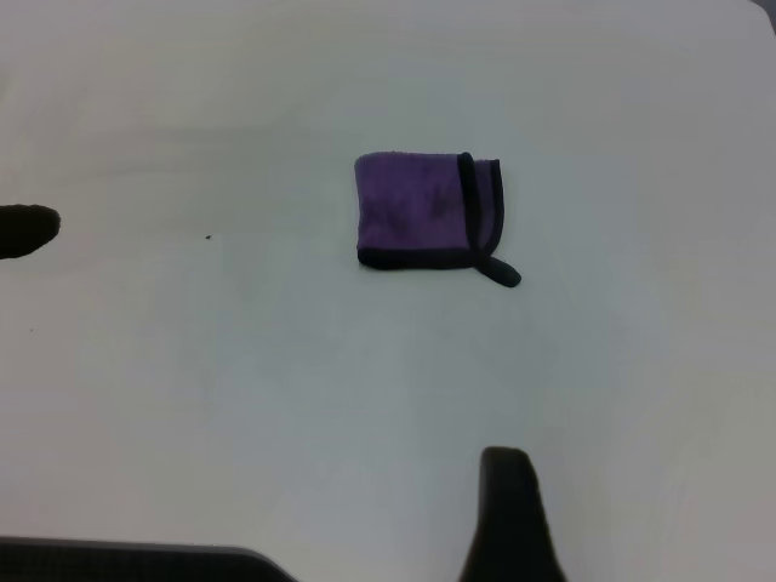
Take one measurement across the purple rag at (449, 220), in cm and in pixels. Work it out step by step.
True size ≈ 11.4 cm
Edges: (360, 220), (502, 220)
Apparent size = 502 − 360 = 142 px
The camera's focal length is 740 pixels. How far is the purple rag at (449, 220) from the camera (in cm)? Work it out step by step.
Depth = focal length × true size ÷ apparent size = 740 × 11.4 ÷ 142 = 59.4 cm
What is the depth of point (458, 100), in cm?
67.9
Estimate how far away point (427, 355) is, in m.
0.533
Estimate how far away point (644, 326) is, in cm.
54.5
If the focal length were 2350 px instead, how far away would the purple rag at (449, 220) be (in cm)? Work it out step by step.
Depth = focal length × true size ÷ apparent size = 2350 × 11.4 ÷ 142 = 188.7 cm
